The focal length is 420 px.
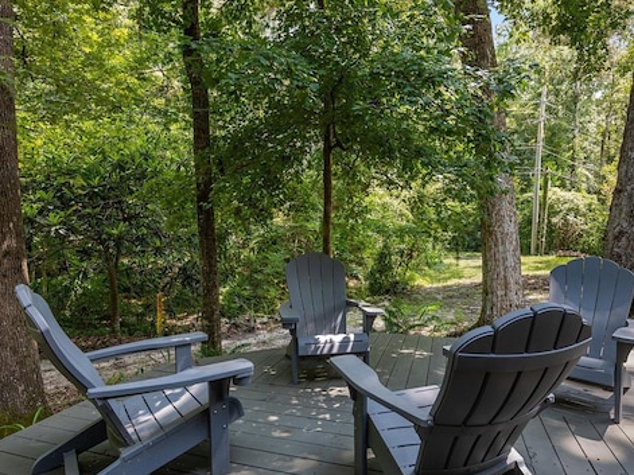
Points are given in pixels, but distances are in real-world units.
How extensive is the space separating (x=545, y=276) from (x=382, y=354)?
689 centimetres

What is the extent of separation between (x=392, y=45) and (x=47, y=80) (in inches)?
104

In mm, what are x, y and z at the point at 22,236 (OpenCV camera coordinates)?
(-1947, -9, 2839)

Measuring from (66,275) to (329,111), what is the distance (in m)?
4.35

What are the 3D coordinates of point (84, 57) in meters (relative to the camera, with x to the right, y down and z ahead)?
(-2.12, -1.65, 3.90)

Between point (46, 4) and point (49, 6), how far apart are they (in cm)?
4

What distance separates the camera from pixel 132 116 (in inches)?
204

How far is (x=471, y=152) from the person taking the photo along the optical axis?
10.4ft

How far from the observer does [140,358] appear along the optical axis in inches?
213

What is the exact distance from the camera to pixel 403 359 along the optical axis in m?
3.50

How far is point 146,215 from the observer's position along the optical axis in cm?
543

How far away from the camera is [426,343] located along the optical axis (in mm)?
3929

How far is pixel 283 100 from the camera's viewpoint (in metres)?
3.47

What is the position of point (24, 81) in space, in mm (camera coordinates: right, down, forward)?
(-2133, -1142, 3138)

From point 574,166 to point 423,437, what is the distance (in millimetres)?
18270

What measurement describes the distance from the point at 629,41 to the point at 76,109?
39.9 ft

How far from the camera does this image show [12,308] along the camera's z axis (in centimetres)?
276

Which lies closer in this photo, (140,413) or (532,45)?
(140,413)

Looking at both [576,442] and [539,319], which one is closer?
[539,319]

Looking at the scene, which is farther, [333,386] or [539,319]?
[333,386]

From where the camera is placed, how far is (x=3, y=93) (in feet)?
8.92

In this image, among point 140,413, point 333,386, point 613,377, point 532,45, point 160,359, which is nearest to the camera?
point 140,413

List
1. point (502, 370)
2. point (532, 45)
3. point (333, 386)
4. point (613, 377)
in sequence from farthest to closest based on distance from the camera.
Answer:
1. point (532, 45)
2. point (333, 386)
3. point (613, 377)
4. point (502, 370)
